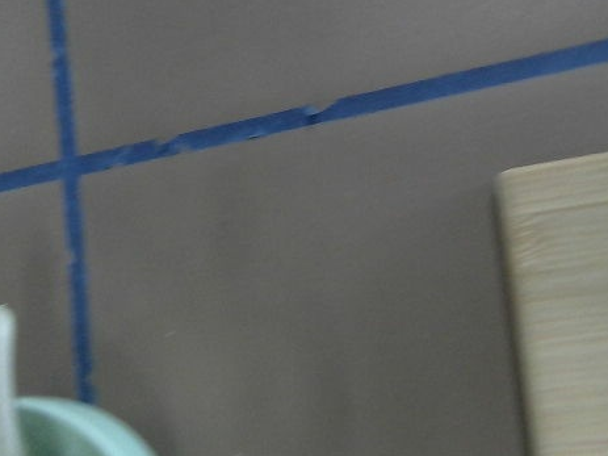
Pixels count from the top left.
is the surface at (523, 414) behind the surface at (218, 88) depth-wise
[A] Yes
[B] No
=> B
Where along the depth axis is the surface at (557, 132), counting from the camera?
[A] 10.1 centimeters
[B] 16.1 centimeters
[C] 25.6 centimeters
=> C
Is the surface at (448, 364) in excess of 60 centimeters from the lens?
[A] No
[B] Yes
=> A
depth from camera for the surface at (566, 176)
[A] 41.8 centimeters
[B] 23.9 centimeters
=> B
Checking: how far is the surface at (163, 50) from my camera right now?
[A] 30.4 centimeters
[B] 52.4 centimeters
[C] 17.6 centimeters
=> A
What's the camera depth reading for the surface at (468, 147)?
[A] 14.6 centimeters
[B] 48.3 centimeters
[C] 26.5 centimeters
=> C
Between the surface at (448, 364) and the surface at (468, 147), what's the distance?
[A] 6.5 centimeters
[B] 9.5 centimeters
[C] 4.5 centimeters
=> B
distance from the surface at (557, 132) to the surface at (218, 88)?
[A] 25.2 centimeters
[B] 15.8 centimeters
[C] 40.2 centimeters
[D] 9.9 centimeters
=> B
